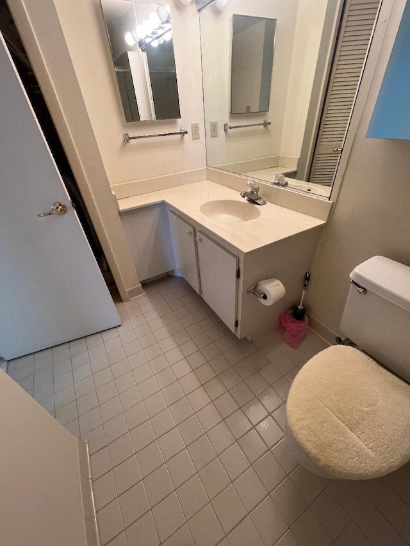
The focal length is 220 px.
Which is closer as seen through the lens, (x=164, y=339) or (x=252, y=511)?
(x=252, y=511)

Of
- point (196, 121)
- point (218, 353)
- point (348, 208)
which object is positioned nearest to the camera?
point (348, 208)

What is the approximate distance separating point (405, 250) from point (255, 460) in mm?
1122

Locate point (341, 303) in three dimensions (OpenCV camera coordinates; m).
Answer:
(0.79, 0.17, 1.29)

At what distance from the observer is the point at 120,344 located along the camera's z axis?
155 centimetres

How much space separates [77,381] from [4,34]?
1.83m

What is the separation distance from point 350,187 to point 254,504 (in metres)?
1.42

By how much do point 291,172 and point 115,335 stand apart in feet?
5.42

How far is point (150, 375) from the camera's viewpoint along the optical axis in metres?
1.35

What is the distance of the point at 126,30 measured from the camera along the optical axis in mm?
1291

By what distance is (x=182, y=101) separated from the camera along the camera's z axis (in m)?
1.60

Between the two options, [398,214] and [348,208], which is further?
[348,208]

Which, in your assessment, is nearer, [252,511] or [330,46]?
[252,511]

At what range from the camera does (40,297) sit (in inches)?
52.1

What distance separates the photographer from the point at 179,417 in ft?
3.82

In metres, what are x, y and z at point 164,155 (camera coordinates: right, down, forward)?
(-0.31, -0.91, 1.72)

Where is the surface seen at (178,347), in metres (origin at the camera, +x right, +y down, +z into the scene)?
(-0.18, 0.50, 1.51)

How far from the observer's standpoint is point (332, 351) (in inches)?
37.3

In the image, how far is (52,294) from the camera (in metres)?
1.34

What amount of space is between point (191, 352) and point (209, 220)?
85 cm

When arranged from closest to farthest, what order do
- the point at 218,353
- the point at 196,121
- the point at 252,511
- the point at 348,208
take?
the point at 252,511 → the point at 348,208 → the point at 218,353 → the point at 196,121

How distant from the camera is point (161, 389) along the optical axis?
128cm

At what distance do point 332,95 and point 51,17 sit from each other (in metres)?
1.36
